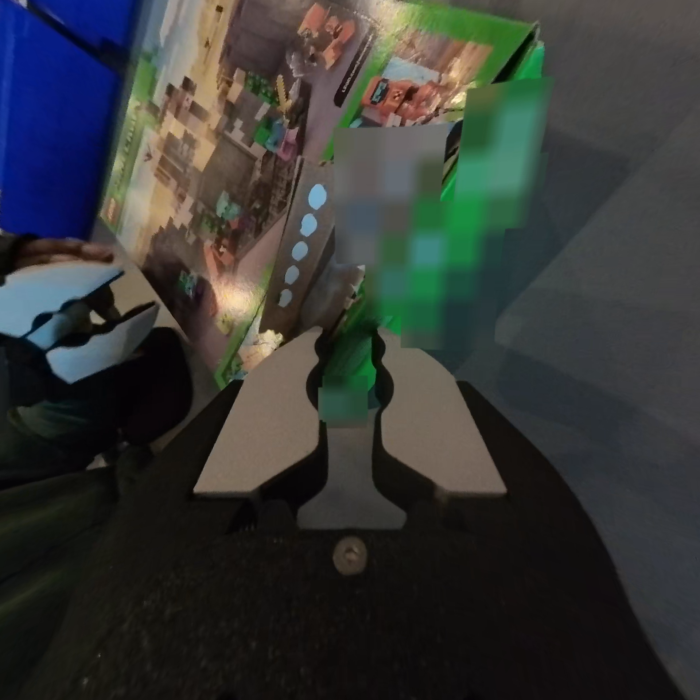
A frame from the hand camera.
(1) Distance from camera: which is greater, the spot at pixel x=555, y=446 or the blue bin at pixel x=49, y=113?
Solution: blue bin at pixel x=49, y=113
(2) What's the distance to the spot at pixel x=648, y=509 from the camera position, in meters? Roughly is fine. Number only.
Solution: 0.14
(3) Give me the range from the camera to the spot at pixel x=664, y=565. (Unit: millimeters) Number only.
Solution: 139
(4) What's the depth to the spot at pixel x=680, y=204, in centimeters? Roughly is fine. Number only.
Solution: 13
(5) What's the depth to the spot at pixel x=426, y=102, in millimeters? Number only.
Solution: 103
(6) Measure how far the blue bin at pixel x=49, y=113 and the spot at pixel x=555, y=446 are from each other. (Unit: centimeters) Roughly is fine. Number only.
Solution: 69
